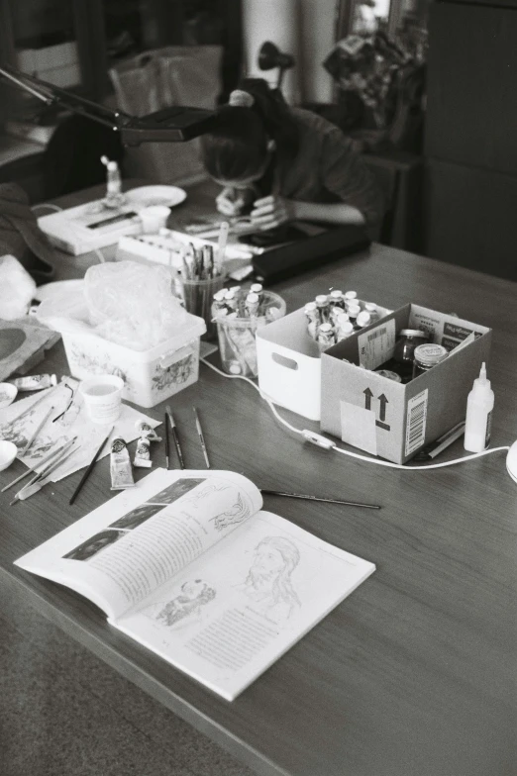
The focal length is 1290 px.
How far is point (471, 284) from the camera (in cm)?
229.6
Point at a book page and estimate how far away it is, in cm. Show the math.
Position in the image: (245, 603)
Edge pixels: (150, 648), (344, 551)
Span in the image = sqrt((344 - 150)**2 + (648 - 551)**2) = 217 px
Physical span ~ 25.7 cm
Distance from the camera = focal length * physical span / span in the image = 1290 * 25.7 / 217 = 152.8 cm
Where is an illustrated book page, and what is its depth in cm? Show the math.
Position in the image: (200, 573)
Edge pixels: (25, 555), (337, 603)
Span in the image = sqrt((337 - 25)**2 + (603 - 555)**2) = 316 px
Physical span ~ 38.1 cm
Distance from the camera = focal length * physical span / span in the image = 1290 * 38.1 / 316 = 155.5 cm
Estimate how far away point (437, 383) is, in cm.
173.0
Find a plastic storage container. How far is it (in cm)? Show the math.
Position in the image: (140, 364)
Edge pixels: (68, 361), (198, 363)
Span in the image = sqrt((198 - 68)**2 + (363 - 361)**2) = 130 px
Physical span ~ 19.1 cm
Distance from the camera = focal length * physical span / span in the image = 1290 * 19.1 / 130 = 189.5 cm
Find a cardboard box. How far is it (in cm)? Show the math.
Position in the image: (394, 402)
Edge pixels: (323, 430), (489, 333)
Span in the image = sqrt((489 - 323)**2 + (430 - 333)**2) = 192 px
Physical span ~ 26.1 cm
Distance from the camera = focal length * physical span / span in the image = 1290 * 26.1 / 192 = 175.4 cm
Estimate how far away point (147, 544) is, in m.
1.57
